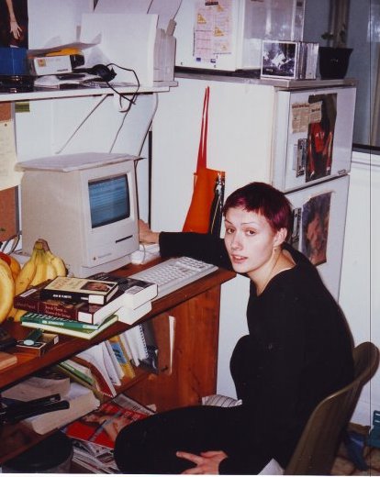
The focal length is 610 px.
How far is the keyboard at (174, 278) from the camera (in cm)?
211.3
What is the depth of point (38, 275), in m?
1.91
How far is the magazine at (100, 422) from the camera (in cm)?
242.6
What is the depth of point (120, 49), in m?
2.26
